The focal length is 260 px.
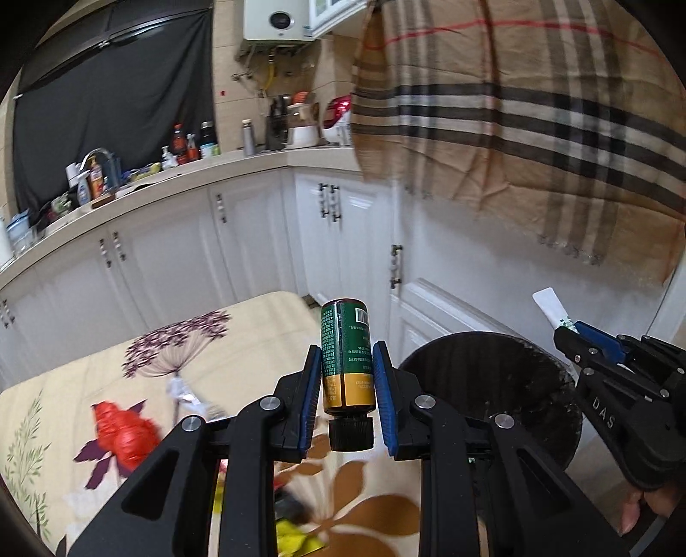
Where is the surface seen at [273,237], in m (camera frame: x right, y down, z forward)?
(-0.313, -0.214, 1.080)

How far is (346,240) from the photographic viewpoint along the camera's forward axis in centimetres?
82.3

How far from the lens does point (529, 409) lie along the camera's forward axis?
0.316 m

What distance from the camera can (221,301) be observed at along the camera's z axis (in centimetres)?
106.5

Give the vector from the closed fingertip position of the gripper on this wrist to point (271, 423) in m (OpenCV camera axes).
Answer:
(-0.022, 0.006, -0.062)

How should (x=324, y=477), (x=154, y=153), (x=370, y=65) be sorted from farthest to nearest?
(x=154, y=153) > (x=370, y=65) > (x=324, y=477)

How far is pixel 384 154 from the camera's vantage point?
479 mm

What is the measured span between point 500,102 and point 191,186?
0.936 metres

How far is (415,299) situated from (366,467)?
1.687 ft

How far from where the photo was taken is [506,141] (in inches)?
10.58

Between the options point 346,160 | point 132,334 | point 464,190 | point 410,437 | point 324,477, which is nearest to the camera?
point 410,437

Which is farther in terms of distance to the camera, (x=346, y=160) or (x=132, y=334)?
(x=132, y=334)

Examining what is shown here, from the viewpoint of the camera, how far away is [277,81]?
1.143m

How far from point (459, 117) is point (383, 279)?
0.484 meters

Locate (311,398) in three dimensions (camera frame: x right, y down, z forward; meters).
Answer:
(-0.012, 0.037, 0.083)

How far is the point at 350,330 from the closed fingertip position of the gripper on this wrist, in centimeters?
2.2

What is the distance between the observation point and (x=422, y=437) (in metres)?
0.064

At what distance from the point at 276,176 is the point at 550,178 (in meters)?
0.953

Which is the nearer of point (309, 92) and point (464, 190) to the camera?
point (464, 190)

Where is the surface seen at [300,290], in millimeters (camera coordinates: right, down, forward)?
(-228, 13, 1289)

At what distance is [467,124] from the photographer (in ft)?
0.986

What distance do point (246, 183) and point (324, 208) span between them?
352 millimetres

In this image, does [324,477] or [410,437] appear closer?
[410,437]

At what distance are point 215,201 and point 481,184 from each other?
0.896 m

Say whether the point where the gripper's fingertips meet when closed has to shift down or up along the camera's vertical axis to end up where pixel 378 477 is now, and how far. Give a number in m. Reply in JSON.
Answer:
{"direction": "down", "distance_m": 0.101}

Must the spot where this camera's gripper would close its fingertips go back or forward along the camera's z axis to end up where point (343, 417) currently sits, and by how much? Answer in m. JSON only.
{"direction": "back", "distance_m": 0.031}

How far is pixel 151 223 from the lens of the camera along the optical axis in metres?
0.751
